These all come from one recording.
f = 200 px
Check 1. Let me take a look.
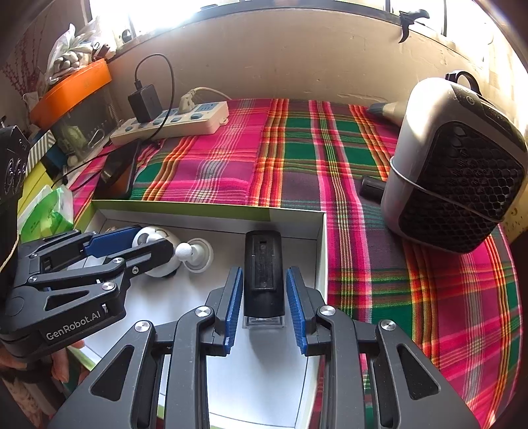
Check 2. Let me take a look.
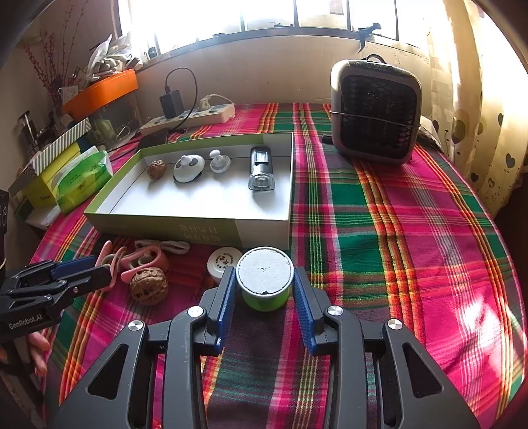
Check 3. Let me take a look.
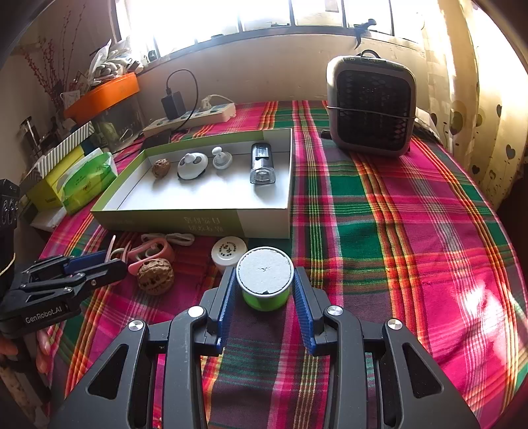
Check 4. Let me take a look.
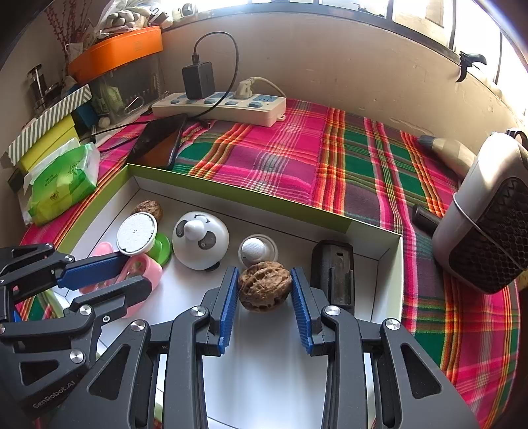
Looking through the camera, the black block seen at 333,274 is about 0.110 m away.
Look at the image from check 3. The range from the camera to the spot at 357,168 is 0.222 m.
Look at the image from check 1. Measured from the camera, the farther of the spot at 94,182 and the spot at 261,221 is the spot at 94,182.
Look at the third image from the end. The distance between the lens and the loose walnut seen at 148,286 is 0.125 m.
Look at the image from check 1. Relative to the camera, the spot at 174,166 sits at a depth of 0.232 m.
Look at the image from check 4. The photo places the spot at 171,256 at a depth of 0.142 m.
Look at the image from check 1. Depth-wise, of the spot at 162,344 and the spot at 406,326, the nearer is the spot at 162,344.
